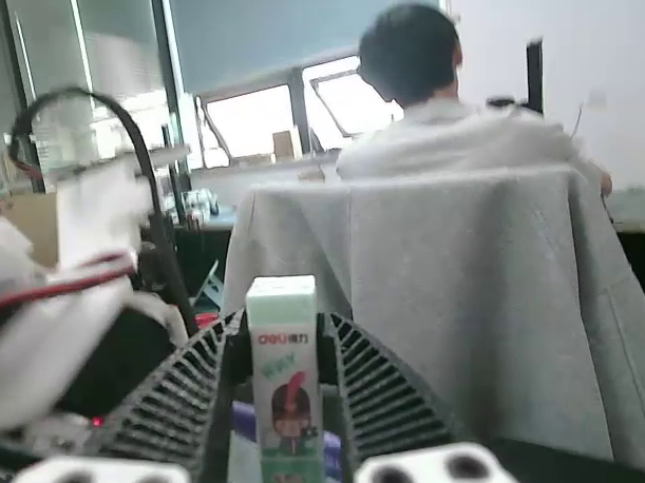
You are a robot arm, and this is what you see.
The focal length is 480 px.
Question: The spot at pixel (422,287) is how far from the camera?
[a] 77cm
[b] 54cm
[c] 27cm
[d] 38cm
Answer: b

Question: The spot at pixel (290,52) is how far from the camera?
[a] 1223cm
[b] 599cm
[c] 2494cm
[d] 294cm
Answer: d

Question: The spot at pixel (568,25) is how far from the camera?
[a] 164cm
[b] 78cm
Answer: a

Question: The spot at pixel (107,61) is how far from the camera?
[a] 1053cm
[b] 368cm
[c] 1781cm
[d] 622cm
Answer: b

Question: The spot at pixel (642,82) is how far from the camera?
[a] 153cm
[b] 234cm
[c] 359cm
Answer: a

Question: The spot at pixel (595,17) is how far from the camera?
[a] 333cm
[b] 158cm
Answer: b

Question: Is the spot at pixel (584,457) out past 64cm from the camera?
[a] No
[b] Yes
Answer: a

